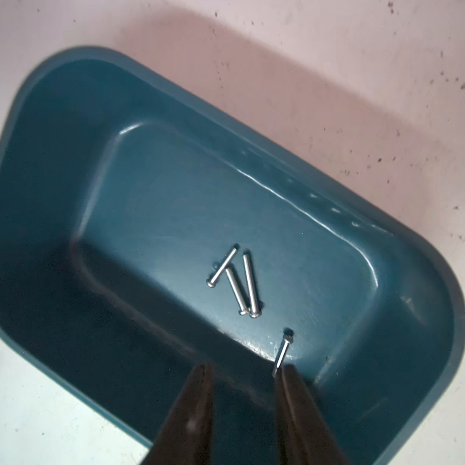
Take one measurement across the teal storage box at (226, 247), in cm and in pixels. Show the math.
Real size ≈ 16.6 cm
Opposite edges: (118, 427), (286, 150)
Apparent size = √((286 - 118)² + (427 - 150)²) = 324 px
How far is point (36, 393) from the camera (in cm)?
23.6
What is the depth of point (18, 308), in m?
0.166
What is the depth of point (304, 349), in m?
0.192
